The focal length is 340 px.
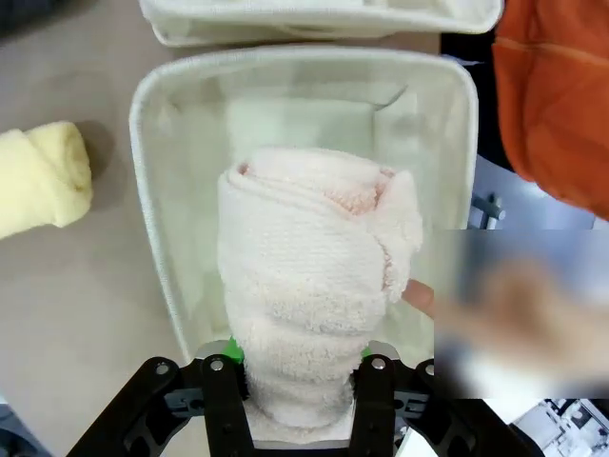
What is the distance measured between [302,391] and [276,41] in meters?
0.27

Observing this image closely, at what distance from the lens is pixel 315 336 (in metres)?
0.10

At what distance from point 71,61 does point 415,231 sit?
0.29 m

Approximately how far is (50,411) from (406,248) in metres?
0.51

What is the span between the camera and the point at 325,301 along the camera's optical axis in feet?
0.31

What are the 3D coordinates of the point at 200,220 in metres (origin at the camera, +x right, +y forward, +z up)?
(-0.095, 0.301, 0.013)

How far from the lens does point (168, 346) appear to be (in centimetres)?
35.0

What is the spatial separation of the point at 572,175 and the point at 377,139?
0.30 meters

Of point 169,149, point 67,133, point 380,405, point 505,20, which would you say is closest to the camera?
point 380,405

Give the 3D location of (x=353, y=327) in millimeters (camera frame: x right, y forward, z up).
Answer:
(14, 97, -27)

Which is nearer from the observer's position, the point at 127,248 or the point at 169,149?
the point at 169,149

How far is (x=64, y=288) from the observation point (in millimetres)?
283

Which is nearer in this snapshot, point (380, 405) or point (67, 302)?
point (380, 405)

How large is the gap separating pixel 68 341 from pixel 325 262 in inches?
14.17

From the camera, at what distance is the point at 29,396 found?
31.3cm

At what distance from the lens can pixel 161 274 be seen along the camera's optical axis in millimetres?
185

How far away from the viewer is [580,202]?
385 mm

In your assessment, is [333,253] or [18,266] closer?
[333,253]

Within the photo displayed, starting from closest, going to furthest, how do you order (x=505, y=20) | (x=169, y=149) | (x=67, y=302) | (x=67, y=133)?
(x=67, y=133) → (x=169, y=149) → (x=67, y=302) → (x=505, y=20)

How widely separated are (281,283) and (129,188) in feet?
0.77

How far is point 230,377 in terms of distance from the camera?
0.10 m

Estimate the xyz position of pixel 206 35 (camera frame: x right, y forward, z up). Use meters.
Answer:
(-0.079, 0.237, 0.160)

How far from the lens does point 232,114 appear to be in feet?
0.90
